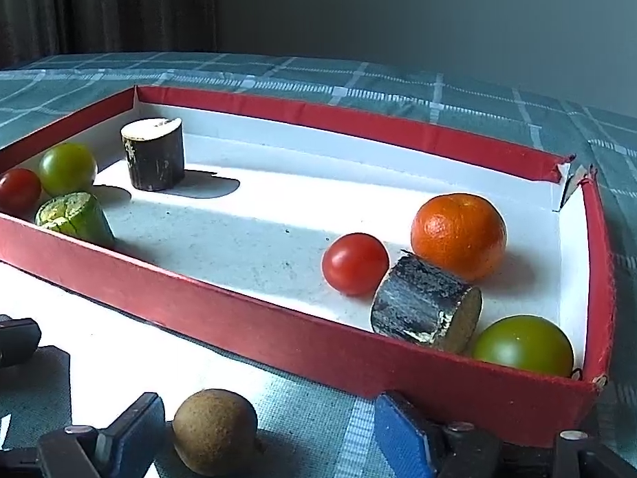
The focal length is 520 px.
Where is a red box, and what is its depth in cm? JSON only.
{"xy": [522, 407], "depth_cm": 13.9}
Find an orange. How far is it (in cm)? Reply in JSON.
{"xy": [457, 234], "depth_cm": 20.9}
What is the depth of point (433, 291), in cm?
16.8
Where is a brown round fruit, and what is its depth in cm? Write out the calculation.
Pixel: (212, 423)
Edges: (214, 388), (214, 476)
Span in the image = 476 − 388 = 88 px
True span ≈ 2.6 cm
Distance from the camera = focal length × true span ÷ span in the image = 520 × 2.6 ÷ 88 = 15.4 cm
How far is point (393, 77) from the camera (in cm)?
52.6
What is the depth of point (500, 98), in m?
0.490
